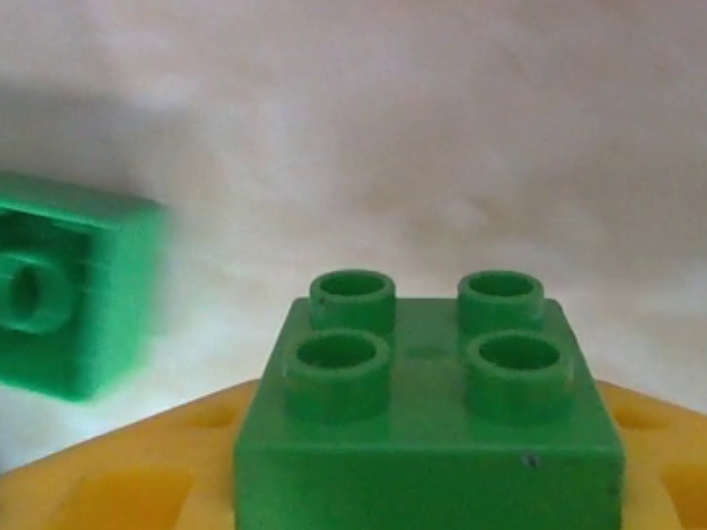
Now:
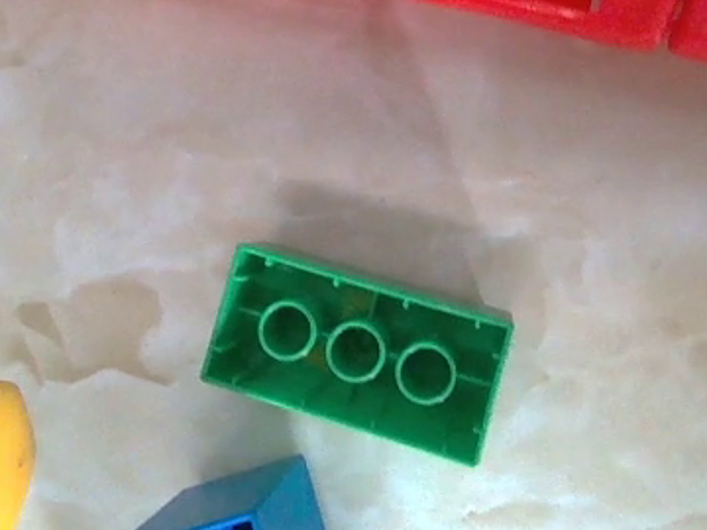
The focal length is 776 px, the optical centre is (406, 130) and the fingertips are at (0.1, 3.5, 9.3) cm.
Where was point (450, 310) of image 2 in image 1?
[50, 214]
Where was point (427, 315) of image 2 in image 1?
[31, 221]
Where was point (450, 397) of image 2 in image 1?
[68, 320]
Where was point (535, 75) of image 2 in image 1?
out of view
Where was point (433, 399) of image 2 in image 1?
[45, 325]
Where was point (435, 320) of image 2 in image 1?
[43, 227]
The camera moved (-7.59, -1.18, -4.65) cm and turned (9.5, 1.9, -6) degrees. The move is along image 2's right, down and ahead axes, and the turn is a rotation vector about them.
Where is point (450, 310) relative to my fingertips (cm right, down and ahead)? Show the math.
In image 1: (50, 214)
Lens distortion: small
With the camera's turn undone = (50, 214) rotated by (-9.5, -1.9, 6) degrees = (-7, 309)
Shift in x = -7 - 450 = -457 px
Pixels from centre = -7 - 406 = -413 px
Depth = (focal length * move right - pixels from centre * move ahead) / shift = (776 * (-7.59) - (-413) * (-4.65)) / (-457) = (-5889.84 - 1920.45) / (-457) = -7810.29 / (-457) = 17.1 cm
Right of the camera = (x - centre x) * depth / focal length = (450 - 406) * 17.1 / 776 = 1.0 cm
Down from the camera = (y - centre y) * depth / focal length = (310 - 130) * 17.1 / 776 = 4.0 cm
Offset = (right, down, depth) - fingertips = (1.0, 4.0, 17.1) - (0.1, 3.5, 9.3) = (0.9, 0.5, 7.8) cm
Between the fingers? no
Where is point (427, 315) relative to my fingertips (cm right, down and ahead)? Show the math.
In image 1: (31, 221)
Lens distortion: small
With the camera's turn undone = (31, 221) rotated by (-9.5, -1.9, 6) degrees = (-28, 314)
Shift in x = -28 - 427 = -455 px
Pixels from centre = -28 - 406 = -434 px
Depth = (focal length * move right - pixels from centre * move ahead) / shift = (776 * (-7.59) - (-434) * (-4.65)) / (-455) = (-5889.84 - 2018.1) / (-455) = -7907.94 / (-455) = 17.4 cm
Right of the camera = (x - centre x) * depth / focal length = (427 - 406) * 17.4 / 776 = 0.5 cm
Down from the camera = (y - centre y) * depth / focal length = (315 - 130) * 17.4 / 776 = 4.1 cm
Offset = (right, down, depth) - fingertips = (0.5, 4.1, 17.4) - (0.1, 3.5, 9.3) = (0.4, 0.6, 8.1) cm
Between the fingers? no
